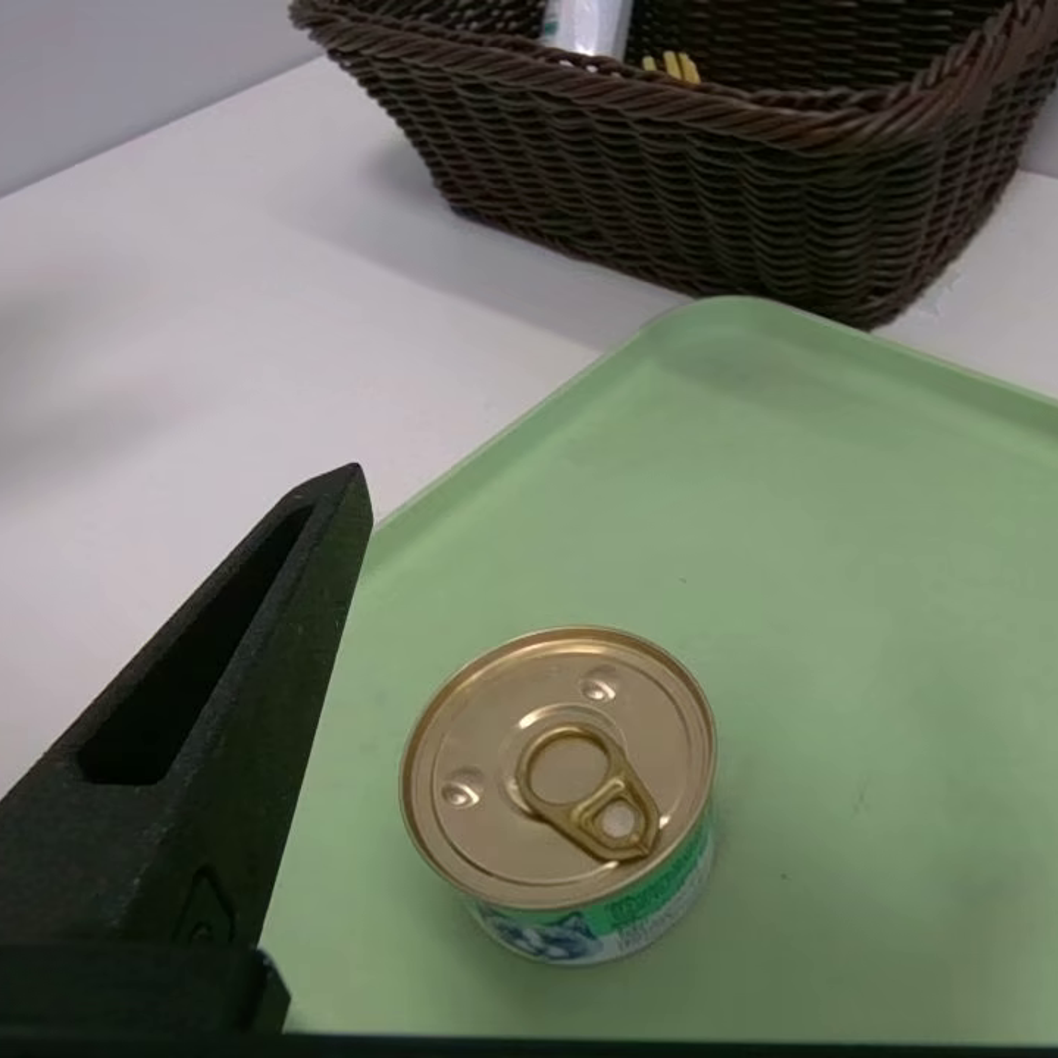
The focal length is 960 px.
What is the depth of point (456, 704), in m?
0.213
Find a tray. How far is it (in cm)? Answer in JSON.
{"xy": [779, 497], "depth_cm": 29.6}
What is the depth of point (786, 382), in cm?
33.4
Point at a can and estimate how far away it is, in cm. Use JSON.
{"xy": [563, 739], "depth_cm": 20.5}
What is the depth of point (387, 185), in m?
0.489
